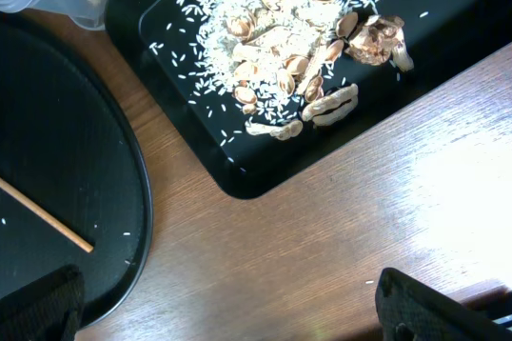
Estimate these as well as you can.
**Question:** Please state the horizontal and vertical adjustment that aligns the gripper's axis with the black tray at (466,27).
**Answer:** It's 0.178 metres right and 0.073 metres up.

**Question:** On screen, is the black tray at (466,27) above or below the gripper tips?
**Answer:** In the frame, the black tray at (466,27) is above the gripper tips.

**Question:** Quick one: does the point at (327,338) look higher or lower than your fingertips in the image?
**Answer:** The point at (327,338) is lower in the image.

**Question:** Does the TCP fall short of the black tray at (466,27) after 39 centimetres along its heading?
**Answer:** No.

